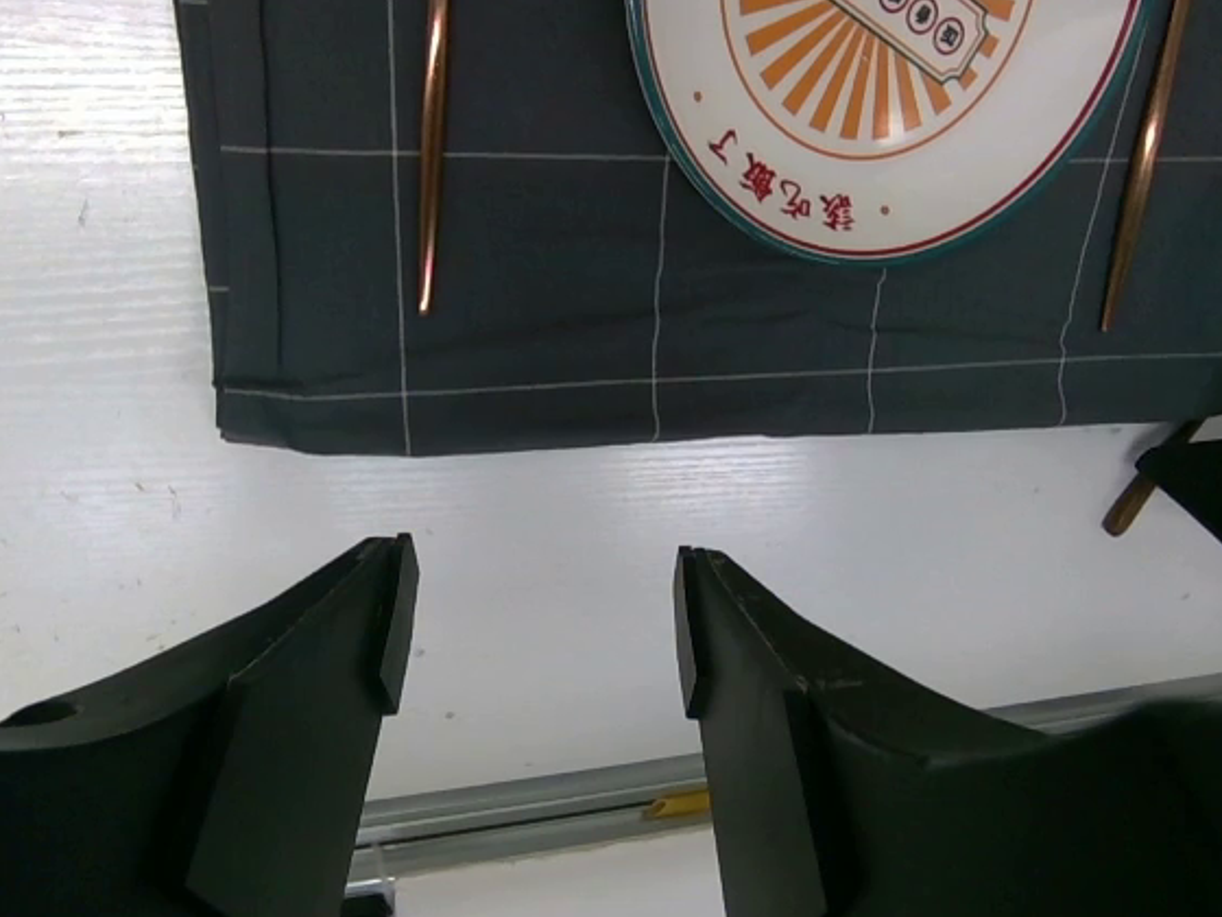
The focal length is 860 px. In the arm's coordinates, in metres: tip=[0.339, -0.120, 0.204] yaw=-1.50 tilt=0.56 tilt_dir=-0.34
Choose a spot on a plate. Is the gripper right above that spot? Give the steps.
Plate: at (863, 97)
Where the gripper would land: (437, 328)
Gap right in the image ≈ 0.160 m
Gap up in the image ≈ 0.082 m
Image right, in the arm's axes = (cos(yaw), sin(yaw)) = (cos(-1.50), sin(-1.50)) = (0.071, -0.997)
Image up, in the arm's axes = (-sin(yaw), cos(yaw)) = (0.997, 0.071)
Move = gap right × image right + gap up × image up = 0.160 × (0.071, -0.997) + 0.082 × (0.997, 0.071) = (0.093, -0.154) m
New position = tip + move = (0.339, -0.120) + (0.093, -0.154) = (0.432, -0.274) m
Distance to move = √(0.093² + (-0.154)²) = 0.180 m
Lined up (within 0.02 m)? 0.180 ≥ 0.02, so no
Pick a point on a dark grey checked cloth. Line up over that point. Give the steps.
Dark grey checked cloth: at (609, 315)
Where the gripper would land: (437, 328)
Gap right in the image ≈ 0.066 m
Gap up in the image ≈ 0.002 m
Image right, in the arm's axes = (cos(yaw), sin(yaw)) = (cos(-1.50), sin(-1.50)) = (0.071, -0.997)
Image up, in the arm's axes = (-sin(yaw), cos(yaw)) = (0.997, 0.071)
Move = gap right × image right + gap up × image up = 0.066 × (0.071, -0.997) + 0.002 × (0.997, 0.071) = (0.007, -0.066) m
New position = tip + move = (0.339, -0.120) + (0.007, -0.066) = (0.346, -0.186) m
Distance to move = √(0.007² + (-0.066)²) = 0.066 m
Lined up already (within 0.02 m)? 0.066 ≥ 0.02, so no
